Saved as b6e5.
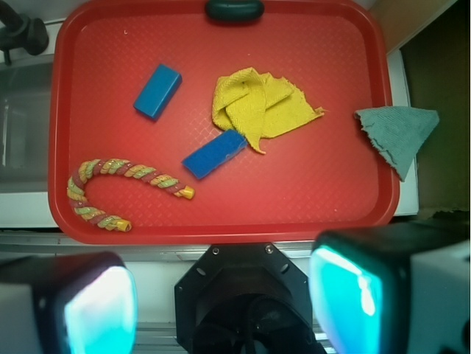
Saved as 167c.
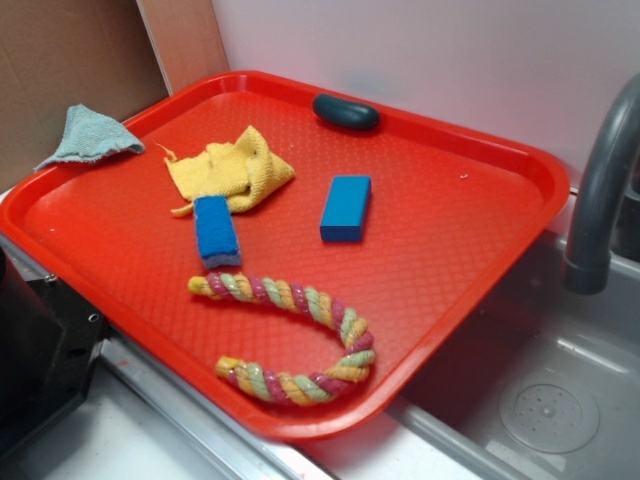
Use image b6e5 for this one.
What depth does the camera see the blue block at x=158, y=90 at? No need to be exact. ~28 cm
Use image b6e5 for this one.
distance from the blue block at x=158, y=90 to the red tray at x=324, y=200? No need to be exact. ~23 cm
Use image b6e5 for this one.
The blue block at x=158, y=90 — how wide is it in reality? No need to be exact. ~3 cm
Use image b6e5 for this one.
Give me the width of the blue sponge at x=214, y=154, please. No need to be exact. ~3 cm
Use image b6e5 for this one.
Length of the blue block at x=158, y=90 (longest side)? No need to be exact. ~6 cm
